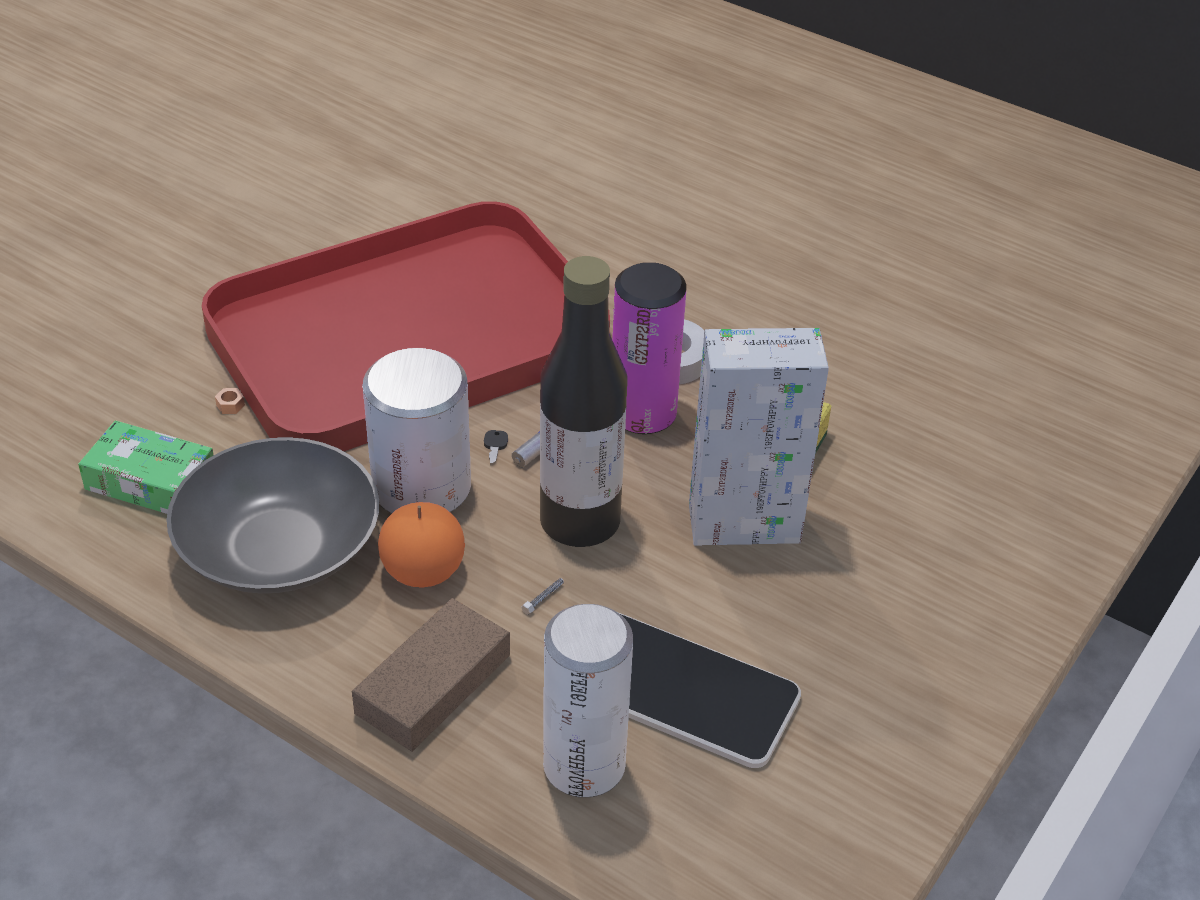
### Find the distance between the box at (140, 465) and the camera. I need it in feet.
About 4 feet

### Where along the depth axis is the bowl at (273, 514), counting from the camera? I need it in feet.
About 4 feet

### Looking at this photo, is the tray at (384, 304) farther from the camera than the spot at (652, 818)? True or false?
True

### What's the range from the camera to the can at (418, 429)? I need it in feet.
About 4 feet

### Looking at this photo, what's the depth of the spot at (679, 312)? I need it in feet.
About 4 feet

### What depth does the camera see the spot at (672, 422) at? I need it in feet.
About 4 feet

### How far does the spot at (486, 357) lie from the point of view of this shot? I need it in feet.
About 5 feet

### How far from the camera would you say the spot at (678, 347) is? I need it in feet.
About 4 feet

